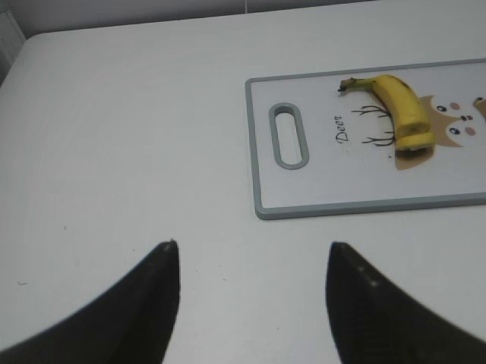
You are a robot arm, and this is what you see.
Q1. Estimate the camera's range to the banana seen at <400, 108>. I need it in mm. Roughly is fine. Leave out the unit.
A1. 438

Q2. dist the white cutting board seen at <318, 190> to the banana seen at <400, 108> in mm? Roughly is fine. Leave out the unit.
A2. 142

Q3. Would you say the point at <249, 234> sits under 200mm away from the camera? (Y/N)
A3. N.

Q4. which one is more distant the point at <427, 235> or the point at <234, 159>
A4. point at <234, 159>

